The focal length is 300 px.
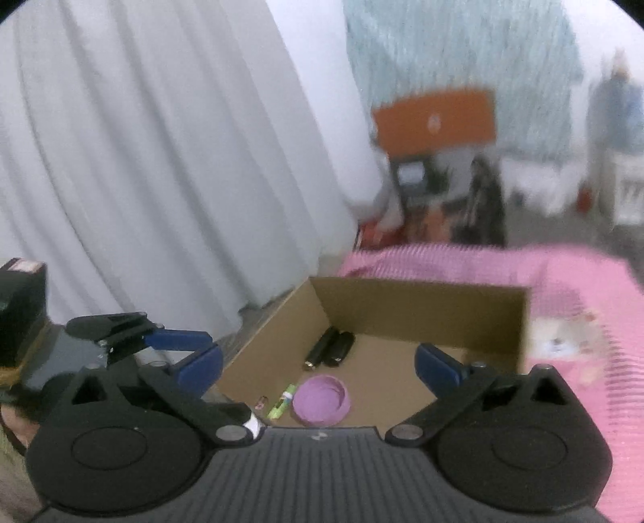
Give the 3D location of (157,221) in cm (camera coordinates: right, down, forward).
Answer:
(-62.0, -19.9, 100.6)

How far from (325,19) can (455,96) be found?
3.207 feet

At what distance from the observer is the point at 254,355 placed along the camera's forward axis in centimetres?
35.5

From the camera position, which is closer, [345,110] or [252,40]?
[252,40]

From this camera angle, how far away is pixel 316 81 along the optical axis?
1.198 m

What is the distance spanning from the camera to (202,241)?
1.170 m

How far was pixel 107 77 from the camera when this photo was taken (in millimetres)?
700

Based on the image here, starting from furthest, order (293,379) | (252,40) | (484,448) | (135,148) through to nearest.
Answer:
(252,40) > (135,148) > (293,379) > (484,448)

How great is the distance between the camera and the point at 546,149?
44.38 inches

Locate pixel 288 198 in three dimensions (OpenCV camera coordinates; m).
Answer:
(-0.156, -0.364, 1.407)

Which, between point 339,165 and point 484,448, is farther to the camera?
point 339,165

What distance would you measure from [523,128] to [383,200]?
91.5 centimetres

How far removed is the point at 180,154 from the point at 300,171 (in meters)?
0.596

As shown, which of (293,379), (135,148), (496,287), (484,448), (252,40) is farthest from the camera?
(252,40)

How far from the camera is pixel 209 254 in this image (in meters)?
1.205

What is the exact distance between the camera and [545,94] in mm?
963

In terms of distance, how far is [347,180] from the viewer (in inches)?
56.11

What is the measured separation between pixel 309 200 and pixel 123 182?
2.954 ft

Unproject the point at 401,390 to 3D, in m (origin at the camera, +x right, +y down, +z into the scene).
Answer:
(0.099, 0.144, 0.345)

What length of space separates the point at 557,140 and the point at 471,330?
1464 millimetres

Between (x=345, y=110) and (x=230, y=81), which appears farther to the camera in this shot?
(x=345, y=110)

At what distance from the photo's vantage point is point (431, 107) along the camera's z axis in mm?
836
